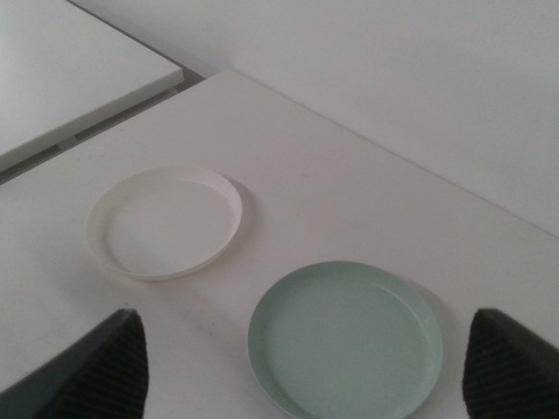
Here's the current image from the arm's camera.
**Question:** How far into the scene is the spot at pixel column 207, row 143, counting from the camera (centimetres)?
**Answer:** 76.9 centimetres.

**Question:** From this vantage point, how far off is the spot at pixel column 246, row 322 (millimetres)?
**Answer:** 544 millimetres.

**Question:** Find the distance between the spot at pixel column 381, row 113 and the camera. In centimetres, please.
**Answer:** 71.7 centimetres.

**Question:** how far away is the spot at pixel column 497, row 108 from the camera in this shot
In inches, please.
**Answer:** 23.1 inches.

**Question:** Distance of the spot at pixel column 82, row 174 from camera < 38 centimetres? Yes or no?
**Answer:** No.

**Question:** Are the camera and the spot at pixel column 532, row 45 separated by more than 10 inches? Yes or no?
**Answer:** Yes.

